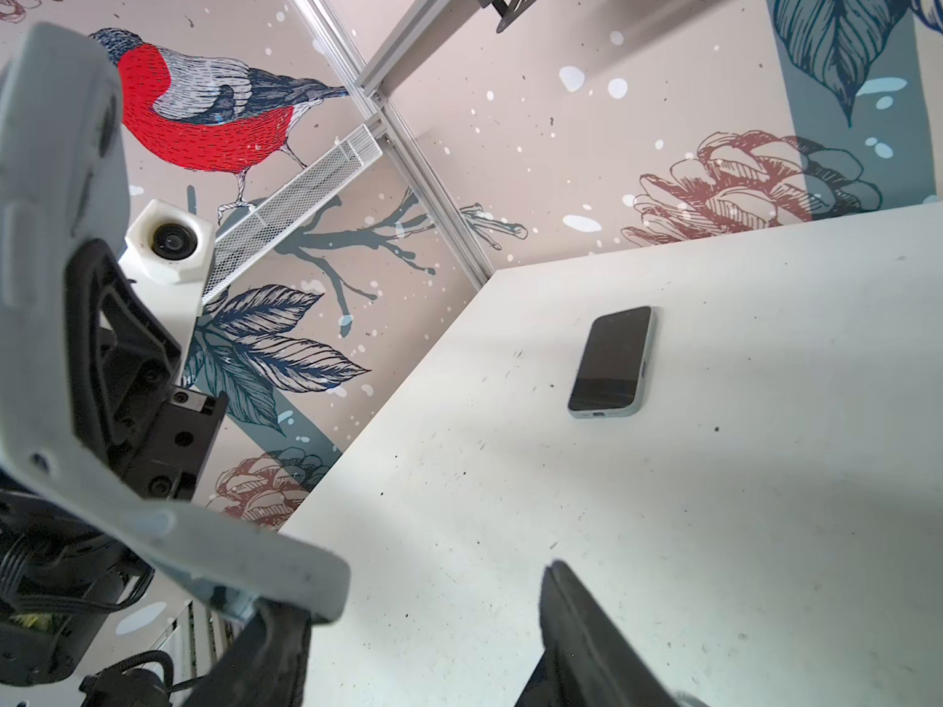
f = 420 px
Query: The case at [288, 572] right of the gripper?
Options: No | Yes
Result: No
